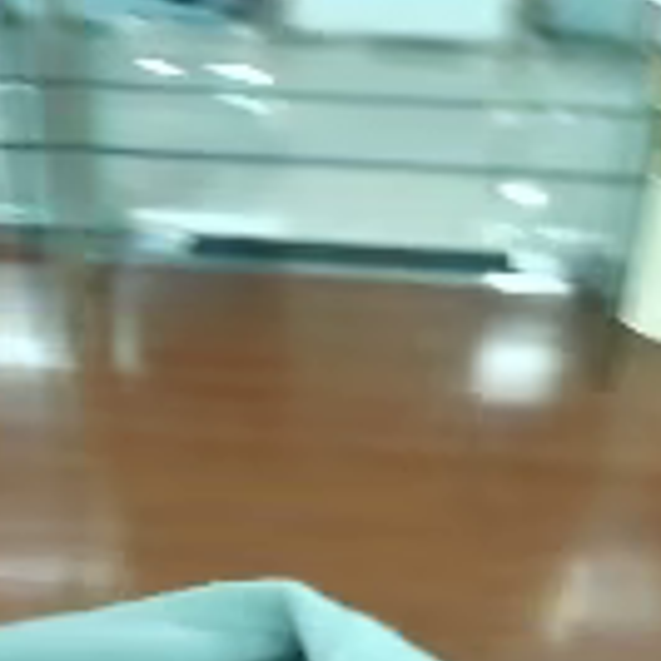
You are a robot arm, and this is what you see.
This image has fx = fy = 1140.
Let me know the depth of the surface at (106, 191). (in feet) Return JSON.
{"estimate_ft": 4.6}
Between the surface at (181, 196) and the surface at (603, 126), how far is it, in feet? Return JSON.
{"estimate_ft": 1.6}
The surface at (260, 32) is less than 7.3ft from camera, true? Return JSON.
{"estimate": true}
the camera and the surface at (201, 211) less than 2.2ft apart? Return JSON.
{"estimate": false}
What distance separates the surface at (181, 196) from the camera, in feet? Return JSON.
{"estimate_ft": 4.6}
